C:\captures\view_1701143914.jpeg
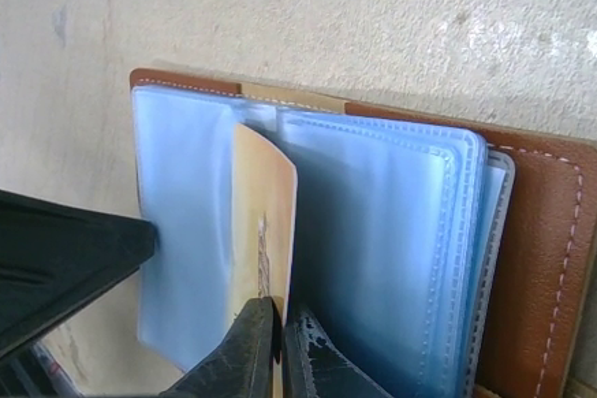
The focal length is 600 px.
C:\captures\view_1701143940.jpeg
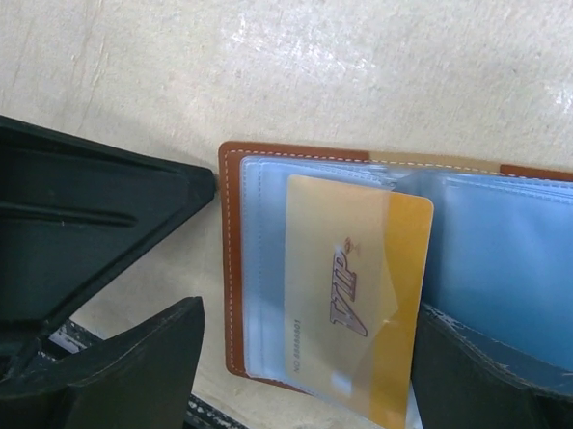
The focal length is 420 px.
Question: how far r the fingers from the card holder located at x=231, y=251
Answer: About 4.2 cm

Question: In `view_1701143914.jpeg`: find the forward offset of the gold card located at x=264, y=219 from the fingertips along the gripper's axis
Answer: About 1.9 cm

